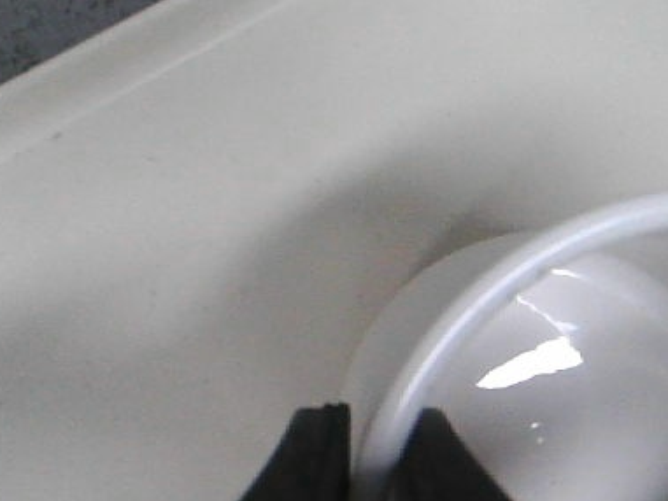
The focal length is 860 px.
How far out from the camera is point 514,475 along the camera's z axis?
0.590 feet

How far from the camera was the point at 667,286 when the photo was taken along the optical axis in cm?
16.5

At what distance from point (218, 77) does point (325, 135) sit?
2.7 centimetres

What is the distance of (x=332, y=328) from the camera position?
7.54 inches

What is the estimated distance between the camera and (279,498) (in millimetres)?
93

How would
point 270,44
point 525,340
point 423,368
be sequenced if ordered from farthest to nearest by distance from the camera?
point 270,44 > point 525,340 > point 423,368

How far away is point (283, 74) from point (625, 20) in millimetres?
86

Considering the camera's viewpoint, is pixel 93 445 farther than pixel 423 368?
Yes

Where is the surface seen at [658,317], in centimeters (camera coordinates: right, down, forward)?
(6.6, 1.4, 17.2)

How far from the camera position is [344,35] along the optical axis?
0.202m

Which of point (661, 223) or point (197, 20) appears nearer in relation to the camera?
point (661, 223)

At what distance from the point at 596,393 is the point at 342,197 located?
0.070 meters

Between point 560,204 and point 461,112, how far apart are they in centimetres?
3.2

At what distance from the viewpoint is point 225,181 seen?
0.193 metres

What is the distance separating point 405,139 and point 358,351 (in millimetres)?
51

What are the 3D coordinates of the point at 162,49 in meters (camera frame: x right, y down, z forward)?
(-0.038, -0.044, 0.193)

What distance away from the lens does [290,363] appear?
189 millimetres

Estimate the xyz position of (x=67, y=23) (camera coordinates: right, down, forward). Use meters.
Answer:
(-0.059, -0.051, 0.197)

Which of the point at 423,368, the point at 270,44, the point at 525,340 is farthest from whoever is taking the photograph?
the point at 270,44

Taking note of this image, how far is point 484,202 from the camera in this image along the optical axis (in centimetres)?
20.0

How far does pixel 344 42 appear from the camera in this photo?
0.202m

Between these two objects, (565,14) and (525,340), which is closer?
(525,340)

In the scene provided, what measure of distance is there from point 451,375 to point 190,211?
0.067 metres
